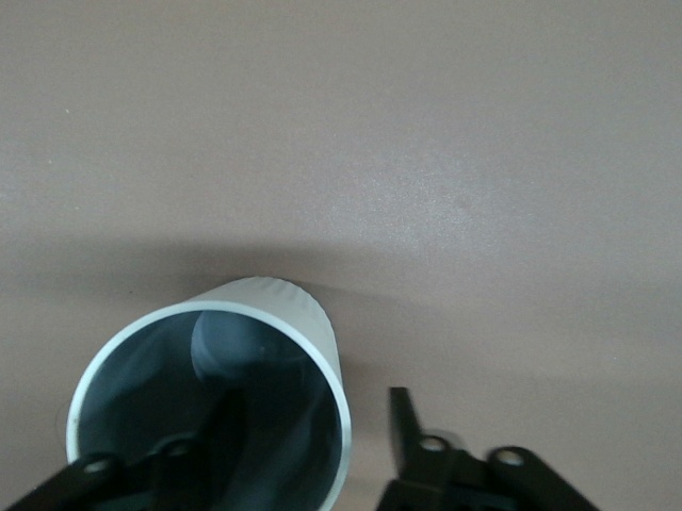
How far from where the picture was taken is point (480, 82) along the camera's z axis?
0.676 ft

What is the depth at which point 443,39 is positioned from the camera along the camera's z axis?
204mm

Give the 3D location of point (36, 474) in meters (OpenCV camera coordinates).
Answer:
(-0.160, 0.113, 0.213)

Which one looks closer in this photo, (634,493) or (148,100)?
(148,100)

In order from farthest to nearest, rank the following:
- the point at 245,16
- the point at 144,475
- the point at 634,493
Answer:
the point at 634,493
the point at 245,16
the point at 144,475

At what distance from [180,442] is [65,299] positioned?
5.32 inches

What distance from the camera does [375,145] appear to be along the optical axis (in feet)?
0.678

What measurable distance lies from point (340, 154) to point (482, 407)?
0.151 meters

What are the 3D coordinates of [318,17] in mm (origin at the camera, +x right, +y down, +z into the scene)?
(-13, -118, 202)

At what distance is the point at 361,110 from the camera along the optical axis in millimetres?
205

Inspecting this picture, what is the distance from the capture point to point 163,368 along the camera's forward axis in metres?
0.185

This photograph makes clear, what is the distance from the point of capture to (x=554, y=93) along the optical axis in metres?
0.208

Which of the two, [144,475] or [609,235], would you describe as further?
[609,235]

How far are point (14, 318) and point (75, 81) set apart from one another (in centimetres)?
12.3

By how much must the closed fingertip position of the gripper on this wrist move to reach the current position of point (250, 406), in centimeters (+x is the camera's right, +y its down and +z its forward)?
(-3.7, 1.8, 5.0)

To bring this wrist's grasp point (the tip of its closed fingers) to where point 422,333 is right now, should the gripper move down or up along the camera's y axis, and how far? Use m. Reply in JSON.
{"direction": "up", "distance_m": 0.020}

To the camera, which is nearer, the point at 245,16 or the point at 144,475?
the point at 144,475

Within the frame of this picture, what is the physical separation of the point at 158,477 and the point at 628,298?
0.754 feet

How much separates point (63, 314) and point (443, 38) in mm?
237

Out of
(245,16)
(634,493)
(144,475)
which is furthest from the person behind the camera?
(634,493)

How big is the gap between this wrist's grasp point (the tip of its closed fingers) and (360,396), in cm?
5.7

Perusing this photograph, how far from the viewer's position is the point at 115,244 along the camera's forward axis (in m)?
0.206

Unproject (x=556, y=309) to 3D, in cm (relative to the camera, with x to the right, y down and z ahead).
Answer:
(11.2, 2.7, 21.5)

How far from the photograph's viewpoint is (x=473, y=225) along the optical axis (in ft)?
0.692

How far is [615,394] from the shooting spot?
8.64 inches

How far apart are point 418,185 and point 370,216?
2.9 centimetres

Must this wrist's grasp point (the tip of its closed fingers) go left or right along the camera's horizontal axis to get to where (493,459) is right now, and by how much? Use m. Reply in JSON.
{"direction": "right", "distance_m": 0.050}
